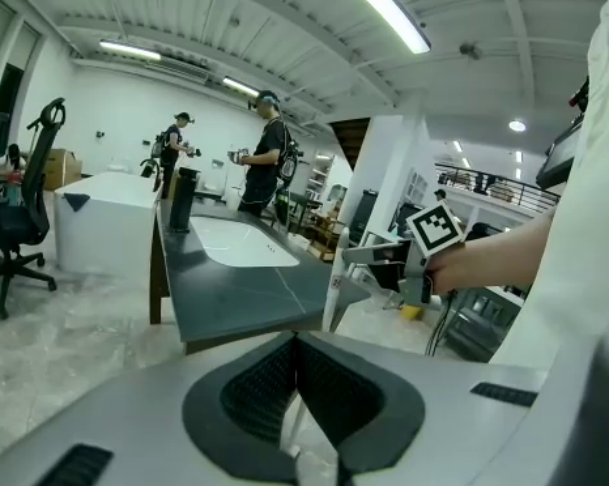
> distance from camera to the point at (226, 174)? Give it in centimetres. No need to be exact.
450 cm
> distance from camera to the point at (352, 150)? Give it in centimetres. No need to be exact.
449 cm
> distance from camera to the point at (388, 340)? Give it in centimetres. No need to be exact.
162 cm
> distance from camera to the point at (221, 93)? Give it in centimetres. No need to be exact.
345 cm
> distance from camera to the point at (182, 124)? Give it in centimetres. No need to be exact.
248 cm
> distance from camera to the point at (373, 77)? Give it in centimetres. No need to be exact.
215 cm
